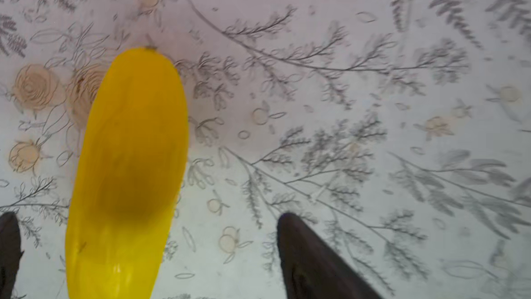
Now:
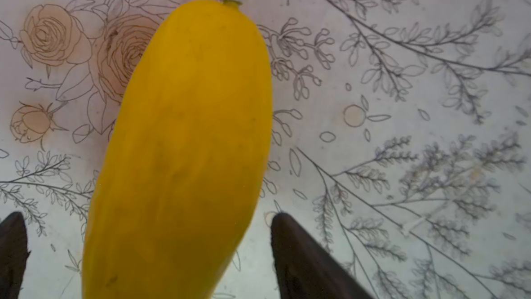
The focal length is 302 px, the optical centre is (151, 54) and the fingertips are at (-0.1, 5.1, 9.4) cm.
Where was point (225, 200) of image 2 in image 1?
[158, 192]
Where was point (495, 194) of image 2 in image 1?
[371, 161]
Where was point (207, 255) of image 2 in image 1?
[149, 232]
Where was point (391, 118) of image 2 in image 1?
[287, 114]
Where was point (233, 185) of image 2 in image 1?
[162, 180]
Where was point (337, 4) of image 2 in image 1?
[235, 38]
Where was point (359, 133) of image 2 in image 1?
[266, 129]
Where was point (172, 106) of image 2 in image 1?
[115, 129]
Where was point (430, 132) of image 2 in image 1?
[316, 120]
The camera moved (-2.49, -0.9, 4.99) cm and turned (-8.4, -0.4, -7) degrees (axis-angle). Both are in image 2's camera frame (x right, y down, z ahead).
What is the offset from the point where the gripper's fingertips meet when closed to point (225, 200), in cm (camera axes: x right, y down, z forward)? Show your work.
Match in image 1: (158, 192)
Lens distortion: small
With the camera's turn undone = (158, 192) rotated by (8.4, 0.4, 7) degrees = (146, 142)
Disparity in x = 146 - 225 = -79 px
Pixels from centre = 146 - 151 = -5 px
Depth = (focal length × move right - pixels from centre × move ahead) / disparity = (302 × (-2.49) - (-5) × 4.99) / (-79) = (-751.98 - (-24.95)) / (-79) = -727.03 / (-79) = 9.2 cm
Right of the camera ≈ 2.3 cm
Down from the camera ≈ 4.2 cm
Offset = (right, down, depth) - fingertips = (2.3, 4.2, 9.2) - (-0.1, 5.1, 9.4) = (2.4, -0.9, -0.2) cm
If I closed now, would that point be between the fingertips? maybe
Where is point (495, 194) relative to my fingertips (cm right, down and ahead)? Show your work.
Match in image 1: (371, 161)
Lens distortion: small
With the camera's turn undone = (371, 161) rotated by (8.4, 0.4, 7) degrees = (353, 138)
Disparity in x = 353 - 495 = -142 px
Pixels from centre = 353 - 151 = 202 px
Depth = (focal length × move right - pixels from centre × move ahead) / disparity = (302 × (-2.49) - 202 × 4.99) / (-142) = (-751.98 - 1007.98) / (-142) = -1759.96 / (-142) = 12.4 cm
Right of the camera ≈ 14.2 cm
Down from the camera ≈ 5.4 cm
Offset = (right, down, depth) - fingertips = (14.2, 5.4, 12.4) - (-0.1, 5.1, 9.4) = (14.3, 0.3, 3.0) cm
If I closed now, would that point be between the fingertips? no
